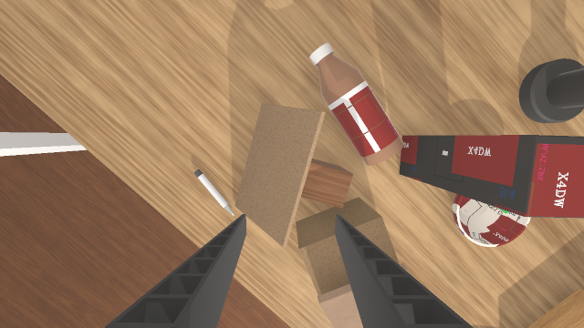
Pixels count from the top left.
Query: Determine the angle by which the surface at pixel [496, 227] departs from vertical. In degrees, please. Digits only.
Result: 40
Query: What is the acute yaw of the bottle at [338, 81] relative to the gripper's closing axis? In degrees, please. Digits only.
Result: 55
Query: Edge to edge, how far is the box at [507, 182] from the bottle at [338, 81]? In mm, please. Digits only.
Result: 14
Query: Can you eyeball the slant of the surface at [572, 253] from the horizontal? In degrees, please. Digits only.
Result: 0
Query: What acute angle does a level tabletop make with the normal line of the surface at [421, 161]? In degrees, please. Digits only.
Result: 0
